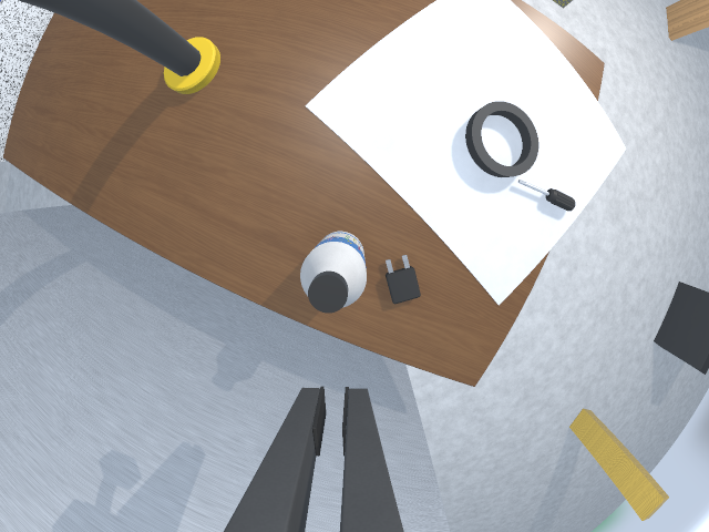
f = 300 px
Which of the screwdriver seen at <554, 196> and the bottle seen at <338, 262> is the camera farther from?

the screwdriver

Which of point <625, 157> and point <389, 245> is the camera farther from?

point <625, 157>

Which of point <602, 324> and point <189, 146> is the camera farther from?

point <602, 324>

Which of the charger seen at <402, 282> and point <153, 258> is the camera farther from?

point <153, 258>

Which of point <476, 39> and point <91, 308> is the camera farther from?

point <91, 308>

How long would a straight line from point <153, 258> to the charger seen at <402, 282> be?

70.7 centimetres

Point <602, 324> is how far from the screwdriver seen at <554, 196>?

154.2 centimetres

